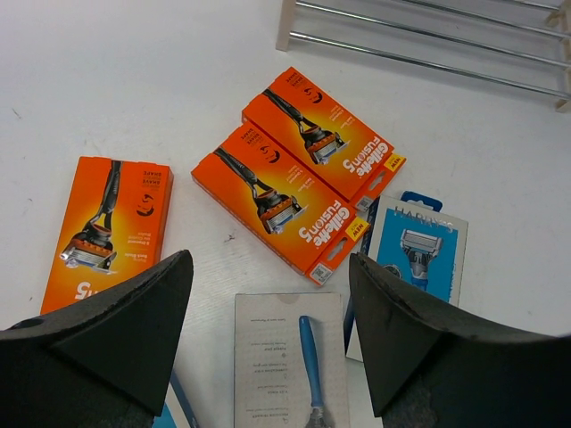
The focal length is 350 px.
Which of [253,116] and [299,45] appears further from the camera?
[299,45]

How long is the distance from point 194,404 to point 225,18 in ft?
1.646

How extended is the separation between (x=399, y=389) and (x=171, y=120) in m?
0.431

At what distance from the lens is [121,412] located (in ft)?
0.281

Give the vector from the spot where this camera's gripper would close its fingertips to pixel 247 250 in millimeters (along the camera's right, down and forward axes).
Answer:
(-37, 20, 260)

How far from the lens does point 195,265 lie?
396mm

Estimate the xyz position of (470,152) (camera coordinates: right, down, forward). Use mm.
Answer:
(264, -93, 491)

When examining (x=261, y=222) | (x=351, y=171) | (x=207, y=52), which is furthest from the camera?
(x=207, y=52)

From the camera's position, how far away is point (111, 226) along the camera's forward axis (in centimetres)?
37.2

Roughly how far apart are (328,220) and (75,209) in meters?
0.277

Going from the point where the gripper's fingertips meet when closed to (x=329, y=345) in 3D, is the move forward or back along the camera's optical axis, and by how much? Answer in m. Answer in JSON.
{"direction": "forward", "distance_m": 0.206}

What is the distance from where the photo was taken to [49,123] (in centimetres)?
42.3

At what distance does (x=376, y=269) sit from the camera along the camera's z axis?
0.393 ft

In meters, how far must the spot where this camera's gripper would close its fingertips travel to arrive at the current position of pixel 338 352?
0.245

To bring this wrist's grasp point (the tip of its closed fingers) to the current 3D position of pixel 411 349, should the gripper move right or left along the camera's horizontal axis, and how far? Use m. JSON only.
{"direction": "right", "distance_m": 0.033}

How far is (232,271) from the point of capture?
1.310 ft

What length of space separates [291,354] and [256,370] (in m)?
0.037

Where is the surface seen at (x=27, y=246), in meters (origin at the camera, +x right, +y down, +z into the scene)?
(-0.280, 0.031, 0.379)

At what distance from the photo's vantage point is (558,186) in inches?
19.42

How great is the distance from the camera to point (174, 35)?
0.483 metres

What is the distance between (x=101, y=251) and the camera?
36.4cm

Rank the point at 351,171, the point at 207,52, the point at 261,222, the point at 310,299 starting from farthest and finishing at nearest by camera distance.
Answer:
the point at 207,52 → the point at 351,171 → the point at 261,222 → the point at 310,299

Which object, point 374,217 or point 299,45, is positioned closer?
point 374,217

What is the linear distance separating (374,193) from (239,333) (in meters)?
0.227

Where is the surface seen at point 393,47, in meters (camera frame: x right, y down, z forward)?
(0.166, -0.258, 0.527)

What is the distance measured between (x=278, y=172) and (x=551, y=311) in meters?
0.383

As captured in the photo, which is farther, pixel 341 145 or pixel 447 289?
pixel 341 145
